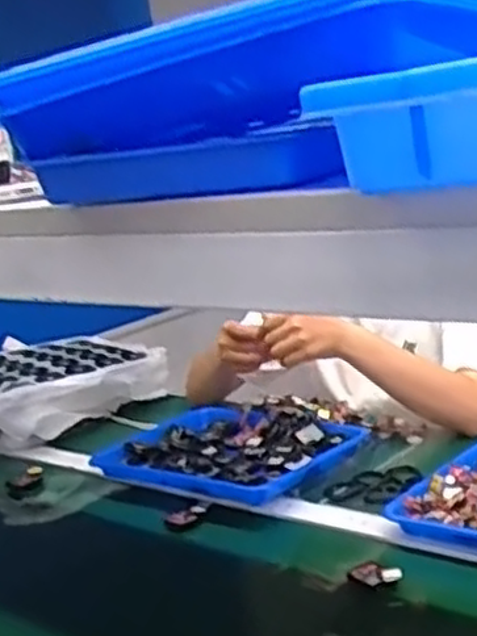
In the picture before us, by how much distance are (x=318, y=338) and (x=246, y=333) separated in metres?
0.12

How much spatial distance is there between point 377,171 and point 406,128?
0.03 m

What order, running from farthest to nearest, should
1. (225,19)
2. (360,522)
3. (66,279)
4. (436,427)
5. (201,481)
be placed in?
(436,427) > (201,481) > (360,522) > (66,279) > (225,19)

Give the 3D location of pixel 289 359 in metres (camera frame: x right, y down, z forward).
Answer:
(0.066, 0.053, 1.122)

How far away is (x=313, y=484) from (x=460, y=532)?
0.823 feet

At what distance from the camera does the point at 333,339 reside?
113.7 cm

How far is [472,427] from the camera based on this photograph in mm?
1166

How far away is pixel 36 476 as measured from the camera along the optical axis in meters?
1.24

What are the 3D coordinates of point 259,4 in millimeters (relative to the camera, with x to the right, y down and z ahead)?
(10, -123, 369)

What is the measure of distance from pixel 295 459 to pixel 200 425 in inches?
8.26

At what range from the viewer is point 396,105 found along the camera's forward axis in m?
0.32

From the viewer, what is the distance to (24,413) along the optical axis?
1324mm

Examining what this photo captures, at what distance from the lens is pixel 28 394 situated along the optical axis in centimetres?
136.5

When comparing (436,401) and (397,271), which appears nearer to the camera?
(397,271)

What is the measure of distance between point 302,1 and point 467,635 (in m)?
1.27

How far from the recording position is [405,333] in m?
1.31

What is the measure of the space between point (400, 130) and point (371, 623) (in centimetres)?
130.3

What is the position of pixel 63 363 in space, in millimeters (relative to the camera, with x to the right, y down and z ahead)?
(-274, 76, 1461)

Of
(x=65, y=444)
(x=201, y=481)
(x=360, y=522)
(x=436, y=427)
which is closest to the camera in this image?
(x=360, y=522)

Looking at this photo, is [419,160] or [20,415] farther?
[20,415]

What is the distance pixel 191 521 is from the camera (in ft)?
3.39

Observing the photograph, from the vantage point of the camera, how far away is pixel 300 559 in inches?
47.55

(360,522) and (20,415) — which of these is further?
(20,415)
